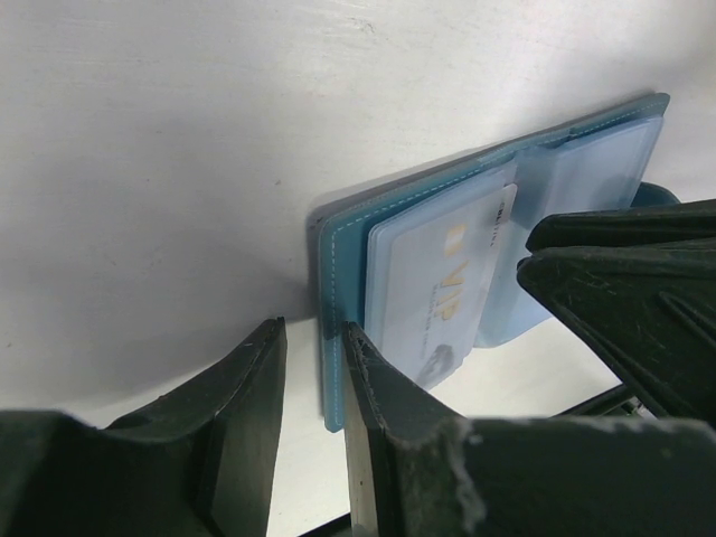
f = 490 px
Question: Is the card holder near column 554, row 157 to be moved right or left in the image to line up with the gripper, which stays still?
Answer: left

Question: To place the card holder near column 554, row 157 at the whitish VIP card near column 442, row 262, which direction across the image would it travel, left or right?
Answer: left

Question: From the card holder near column 554, row 157, which vertical direction in the image leads to the whitish VIP card near column 442, row 262? Say up or down.
Answer: down

Question: Would a 40 mm forward shift leave the gripper's fingertips short of the card holder near column 554, row 157?
Answer: yes

